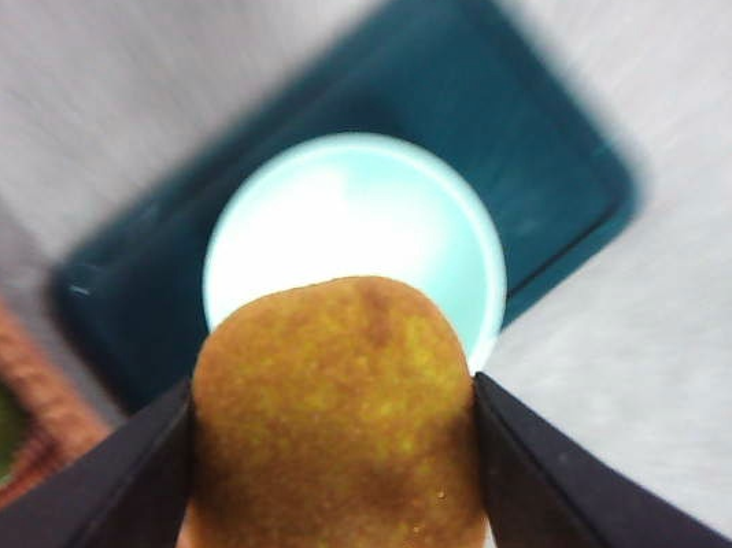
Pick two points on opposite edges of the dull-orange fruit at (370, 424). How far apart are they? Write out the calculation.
Real size ≈ 4.8 cm
Opposite edges: (196, 424), (472, 424)
Size in pixels = 472 - 196 = 276 px
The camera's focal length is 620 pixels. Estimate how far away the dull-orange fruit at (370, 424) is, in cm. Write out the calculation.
Distance = focal length * real size / size in pixels = 620 * 4.8 / 276 = 10.8 cm
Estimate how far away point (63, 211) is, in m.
0.30
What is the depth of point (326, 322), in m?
0.11
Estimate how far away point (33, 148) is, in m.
0.30
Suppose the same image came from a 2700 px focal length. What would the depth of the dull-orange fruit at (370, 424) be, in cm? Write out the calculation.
Distance = focal length * real size / size in pixels = 2700 * 4.8 / 276 = 47.0 cm
